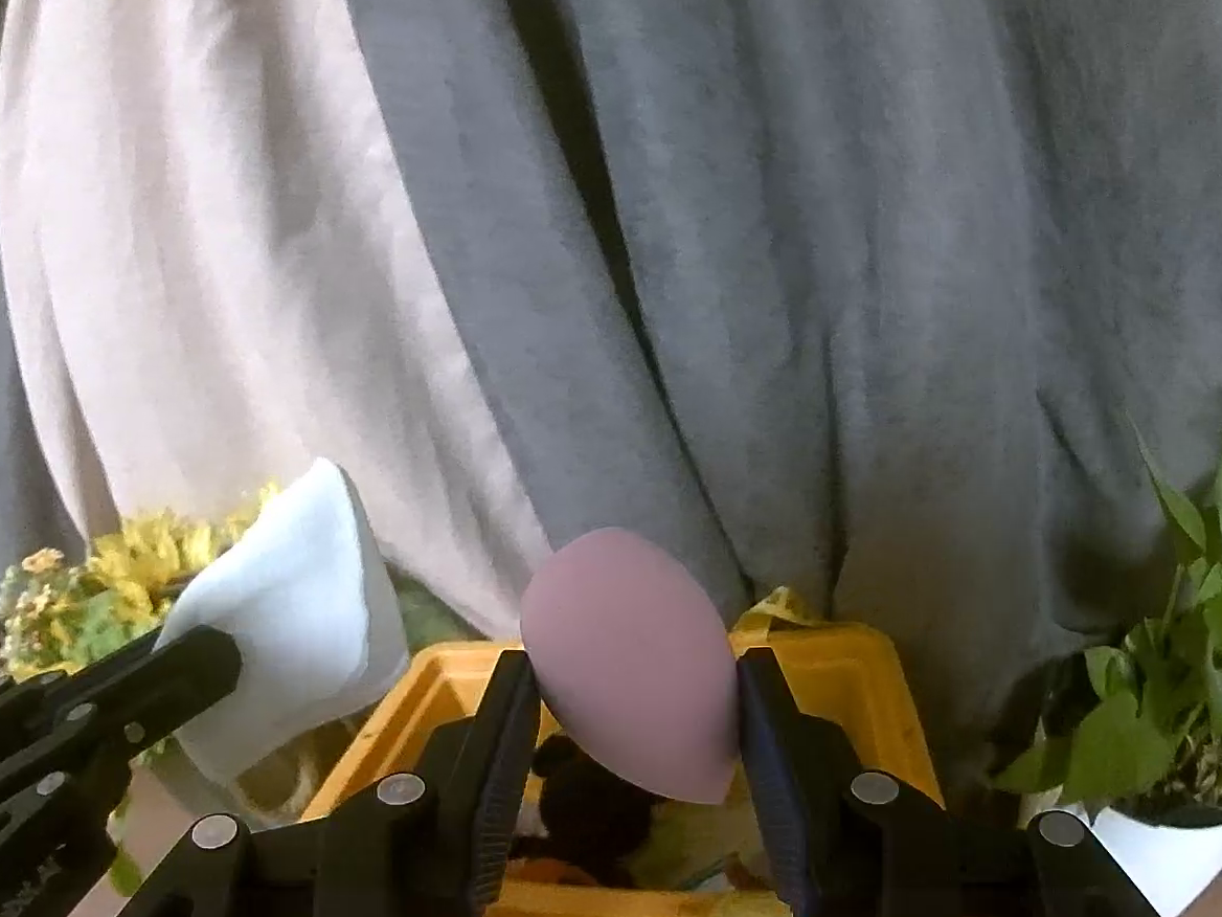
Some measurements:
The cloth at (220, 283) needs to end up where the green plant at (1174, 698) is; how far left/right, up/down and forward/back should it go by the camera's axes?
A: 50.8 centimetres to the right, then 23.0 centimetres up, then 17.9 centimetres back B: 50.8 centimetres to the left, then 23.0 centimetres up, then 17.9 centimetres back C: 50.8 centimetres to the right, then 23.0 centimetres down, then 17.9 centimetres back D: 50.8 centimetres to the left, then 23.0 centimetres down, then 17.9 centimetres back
C

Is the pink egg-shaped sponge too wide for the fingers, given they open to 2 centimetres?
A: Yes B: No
A

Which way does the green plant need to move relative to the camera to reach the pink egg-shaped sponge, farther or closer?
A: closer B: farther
A

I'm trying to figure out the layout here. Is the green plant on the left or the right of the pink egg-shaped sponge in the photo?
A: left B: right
B

